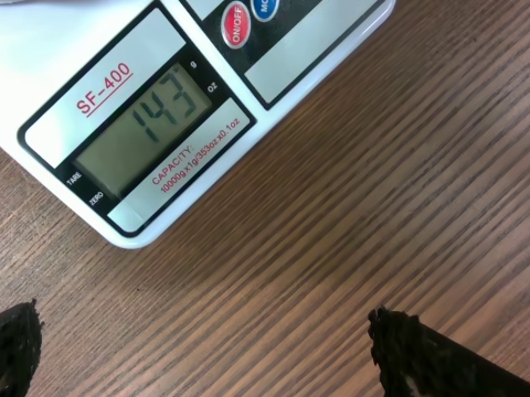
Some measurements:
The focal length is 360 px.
Q1. Which image half, left or right, should the arm drop a lid in so it is on the other side from the part of the scale at [127, 92]?
A1. right

Q2. Suppose another picture is butted against this photo's left edge. Is the display at [173, 103] nearer that shared border than the opposite edge?
A2. yes

